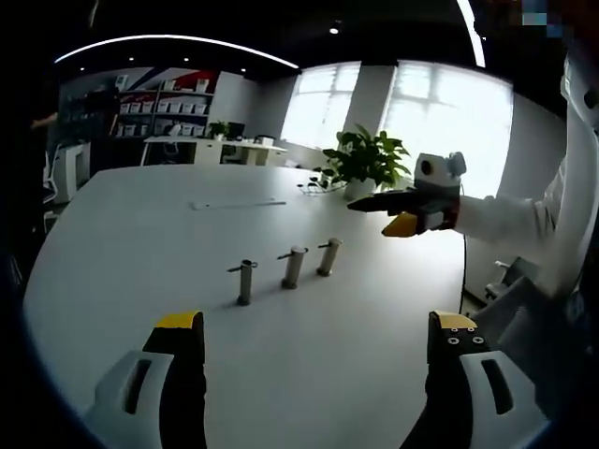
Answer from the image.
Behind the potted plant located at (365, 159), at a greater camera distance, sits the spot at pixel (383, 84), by 140 cm.
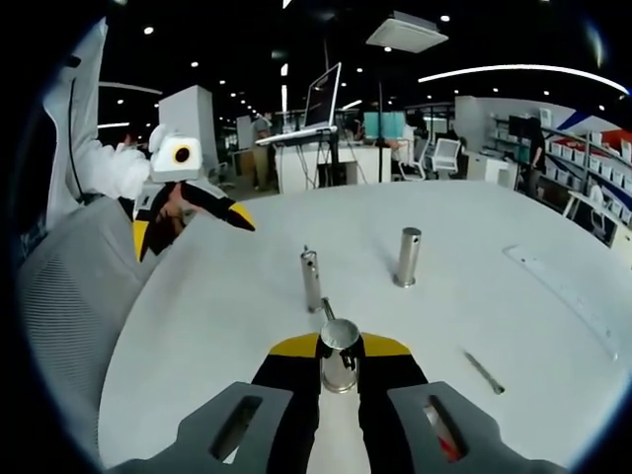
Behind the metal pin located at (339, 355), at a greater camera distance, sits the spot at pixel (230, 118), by 408 cm.
